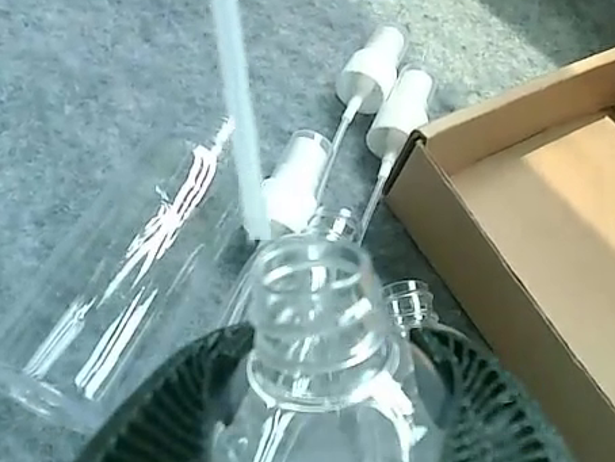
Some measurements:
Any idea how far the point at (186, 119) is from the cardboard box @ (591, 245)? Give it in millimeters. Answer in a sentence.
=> The segment joining the point at (186, 119) and the cardboard box @ (591, 245) has a length of 177 millimetres.
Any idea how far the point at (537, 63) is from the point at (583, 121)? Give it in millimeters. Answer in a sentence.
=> The segment joining the point at (537, 63) and the point at (583, 121) has a length of 42 millimetres.
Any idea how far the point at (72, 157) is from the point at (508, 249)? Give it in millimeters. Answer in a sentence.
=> The segment joining the point at (72, 157) and the point at (508, 249) has a length of 171 millimetres.
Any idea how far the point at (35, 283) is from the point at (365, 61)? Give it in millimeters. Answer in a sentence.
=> The segment joining the point at (35, 283) and the point at (365, 61) has a length of 151 millimetres.
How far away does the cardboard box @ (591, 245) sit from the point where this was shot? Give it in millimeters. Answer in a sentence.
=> From the lens, the cardboard box @ (591, 245) is about 254 millimetres away.
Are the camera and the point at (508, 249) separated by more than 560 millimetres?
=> No.
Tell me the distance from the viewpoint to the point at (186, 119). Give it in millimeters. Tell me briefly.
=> The depth of the point at (186, 119) is 247 millimetres.
